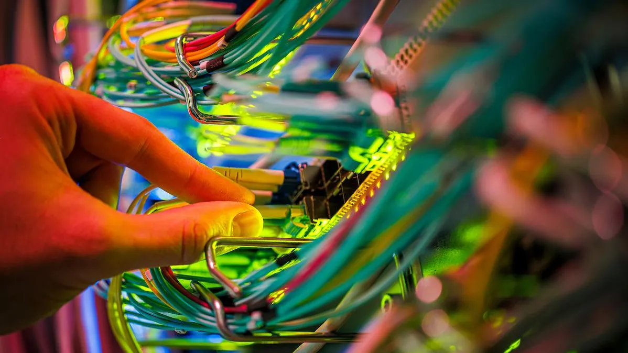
- I'm about to grab the metal bracket at <238, 294>. How wide is it? Answer in cm. A rough figure will do.
- Approximately 5 cm.
